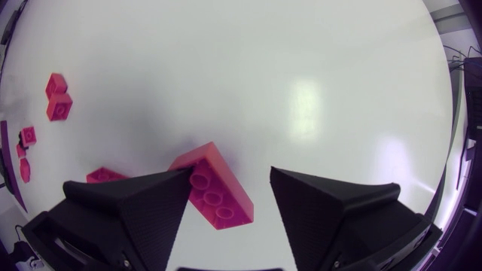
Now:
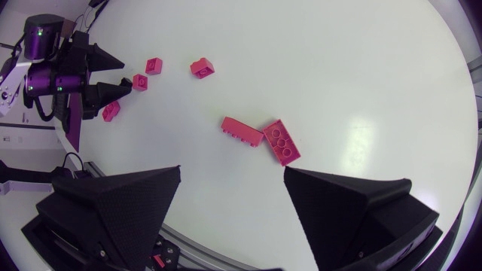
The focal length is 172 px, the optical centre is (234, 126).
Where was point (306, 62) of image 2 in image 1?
[176, 47]
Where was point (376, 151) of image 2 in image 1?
[330, 163]
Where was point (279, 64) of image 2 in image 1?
[135, 66]
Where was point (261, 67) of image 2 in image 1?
[114, 80]
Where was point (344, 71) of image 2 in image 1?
[250, 43]
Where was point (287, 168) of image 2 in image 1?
on the gripper
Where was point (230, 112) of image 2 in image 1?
[99, 158]
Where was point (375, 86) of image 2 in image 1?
[314, 56]
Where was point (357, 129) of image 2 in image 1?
[290, 140]
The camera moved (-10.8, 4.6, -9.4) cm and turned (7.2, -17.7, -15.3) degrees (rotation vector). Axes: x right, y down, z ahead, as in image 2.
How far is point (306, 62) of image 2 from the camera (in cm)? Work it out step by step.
Match in image 1: (176, 47)
Lens distortion: too large to triangulate
Estimated depth ≈ 25.2 cm
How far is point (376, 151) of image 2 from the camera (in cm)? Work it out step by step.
Match in image 1: (330, 163)
Lens distortion: too large to triangulate
Estimated depth ≈ 20.8 cm
